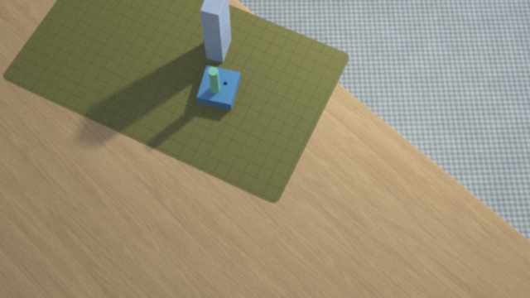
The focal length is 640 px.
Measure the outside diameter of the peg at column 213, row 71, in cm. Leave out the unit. 1.7
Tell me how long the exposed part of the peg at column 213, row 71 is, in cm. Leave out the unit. 6.6
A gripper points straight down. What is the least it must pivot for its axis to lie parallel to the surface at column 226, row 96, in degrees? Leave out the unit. 90
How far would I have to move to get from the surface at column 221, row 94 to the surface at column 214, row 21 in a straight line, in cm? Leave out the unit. 13.6
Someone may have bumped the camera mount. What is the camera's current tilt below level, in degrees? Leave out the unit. 67
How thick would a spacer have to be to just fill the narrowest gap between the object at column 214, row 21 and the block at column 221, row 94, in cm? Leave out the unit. 2.4
